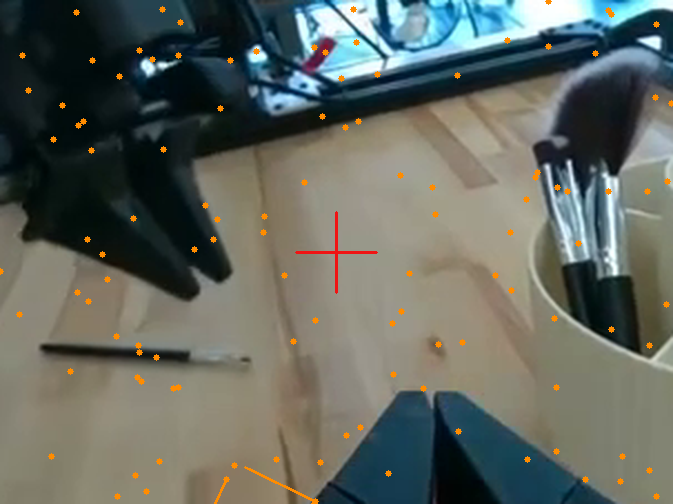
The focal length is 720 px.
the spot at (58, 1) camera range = 30.6 cm.
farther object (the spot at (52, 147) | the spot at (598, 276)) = The spot at (52, 147).
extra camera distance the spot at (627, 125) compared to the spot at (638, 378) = 5.3 cm.
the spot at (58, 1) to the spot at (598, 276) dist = 23.9 cm.
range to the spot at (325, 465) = 30.7 cm.
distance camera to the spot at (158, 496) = 31.0 cm.
